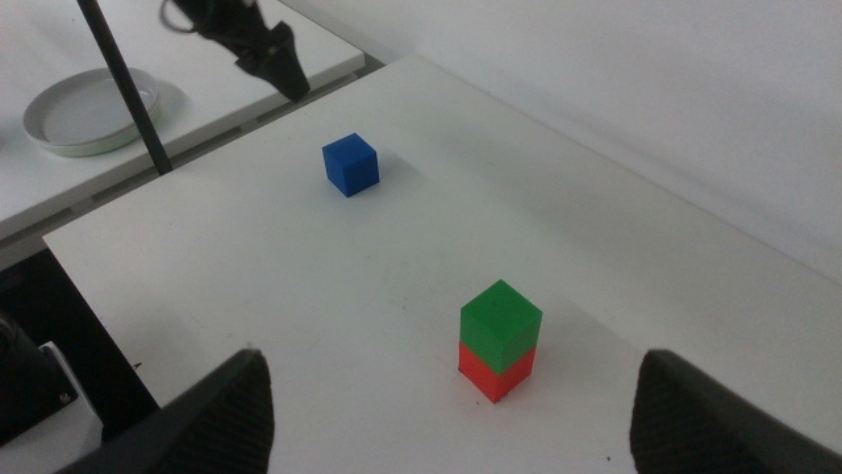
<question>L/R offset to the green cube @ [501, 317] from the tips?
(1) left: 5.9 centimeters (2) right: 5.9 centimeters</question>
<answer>2</answer>
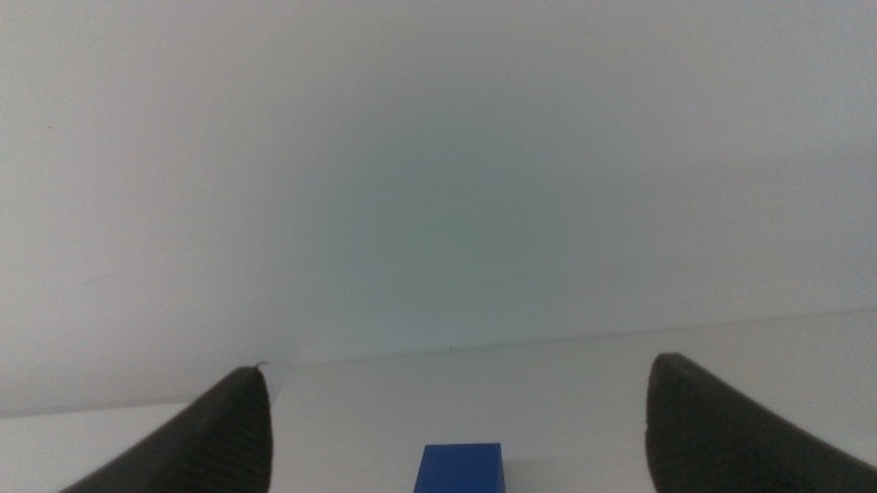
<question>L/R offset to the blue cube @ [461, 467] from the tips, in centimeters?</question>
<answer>right: 1.1 centimeters</answer>
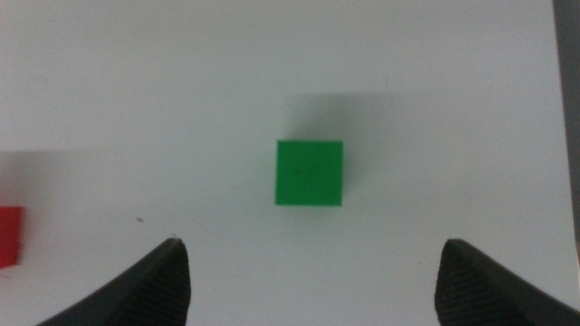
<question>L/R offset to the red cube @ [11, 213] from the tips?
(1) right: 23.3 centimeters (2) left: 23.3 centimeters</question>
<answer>2</answer>
